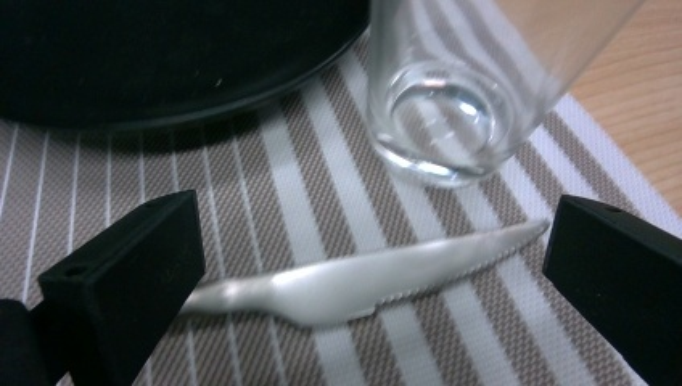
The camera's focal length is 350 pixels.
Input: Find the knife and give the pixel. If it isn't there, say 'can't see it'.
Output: (362, 279)
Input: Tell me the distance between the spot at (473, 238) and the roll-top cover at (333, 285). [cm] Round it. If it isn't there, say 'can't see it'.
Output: can't see it
